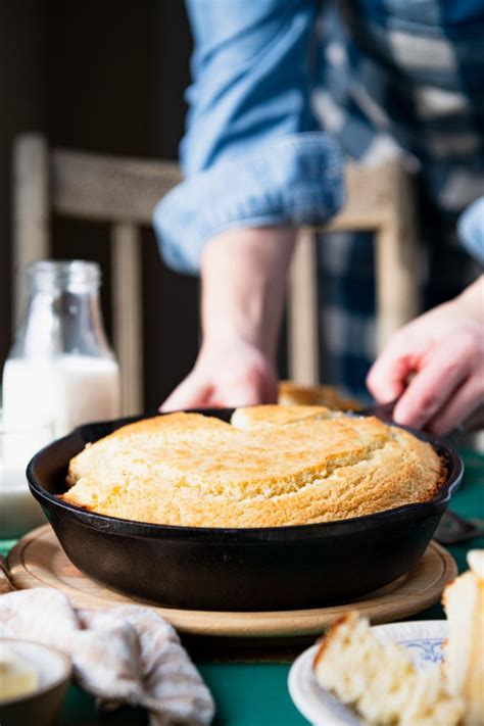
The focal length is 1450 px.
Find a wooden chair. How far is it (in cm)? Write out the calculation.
Pixel: (136, 207)
Opposite edges: (13, 213), (415, 278)
Span in pixels = sqrt((415 - 13)^2 + (278 - 213)^2) = 407 px
Physical span ≈ 51.3 cm
Distance = focal length * physical span / span in pixels = 1450 * 51.3 / 407 = 182.8 cm
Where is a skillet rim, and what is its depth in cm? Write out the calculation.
Pixel: (244, 531)
Opposite edges: (33, 494), (452, 494)
Span in pixels = 452 - 33 = 419 px
Physical span ≈ 22.8 cm
Distance = focal length * physical span / span in pixels = 1450 * 22.8 / 419 = 78.9 cm
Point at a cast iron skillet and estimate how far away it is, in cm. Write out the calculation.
Pixel: (235, 550)
Opposite edges: (54, 529), (419, 557)
Span in pixels = sqrt((419 - 54)^2 + (557 - 529)^2) = 366 px
Physical span ≈ 20.1 cm
Distance = focal length * physical span / span in pixels = 1450 * 20.1 / 366 = 79.6 cm
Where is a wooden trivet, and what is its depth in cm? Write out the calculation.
Pixel: (298, 623)
Opposite edges: (10, 577), (436, 601)
Span in pixels = sqrt((436 - 10)^2 + (601 - 577)^2) = 427 px
Physical span ≈ 25.0 cm
Distance = focal length * physical span / span in pixels = 1450 * 25.0 / 427 = 84.9 cm
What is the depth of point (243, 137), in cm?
149.2
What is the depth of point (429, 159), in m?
1.83
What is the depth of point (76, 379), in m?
1.23
